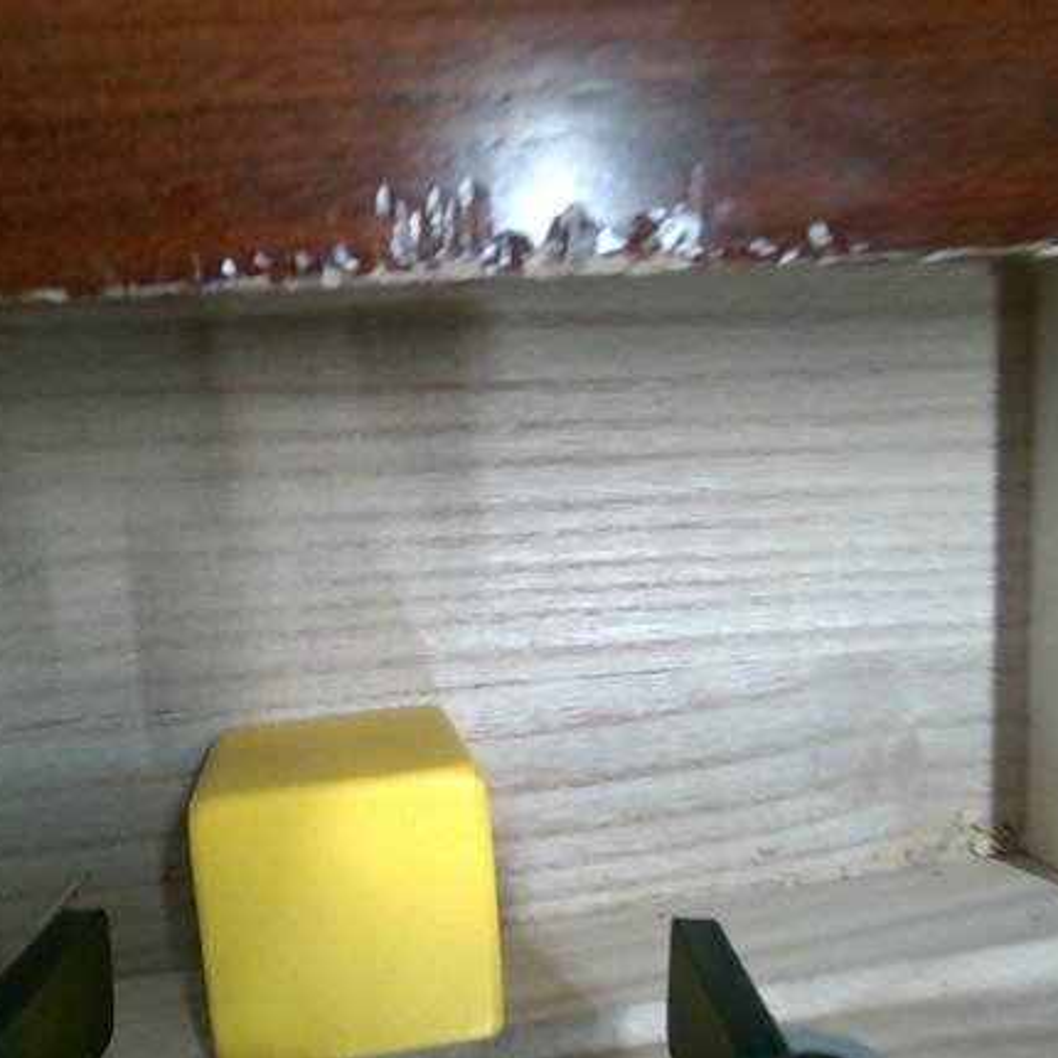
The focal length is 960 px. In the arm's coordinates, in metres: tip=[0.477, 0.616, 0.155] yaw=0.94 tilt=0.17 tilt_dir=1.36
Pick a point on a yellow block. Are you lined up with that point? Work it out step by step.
Yellow block: pixel (348, 886)
Spot straight below the gripper: (398, 940)
Gap right in the image ≈ -0.009 m
Gap up in the image ≈ 0.011 m
Image right, in the arm's axes = (cos(yaw), sin(yaw)) = (cos(0.94), sin(0.94)) = (0.590, 0.808)
Image up, in the arm's axes = (-sin(yaw), cos(yaw)) = (-0.808, 0.590)
Move = gap right × image right + gap up × image up = -0.009 × (0.590, 0.808) + 0.011 × (-0.808, 0.590) = (-0.014, -0.001) m
Target = tip + move = (0.477, 0.616) + (-0.014, -0.001) = (0.463, 0.615) m
Distance to move = √((-0.014)² + (-0.001)²) = 0.014 m
Lined up (within 0.02 m)? 0.014 < 0.02, so yes
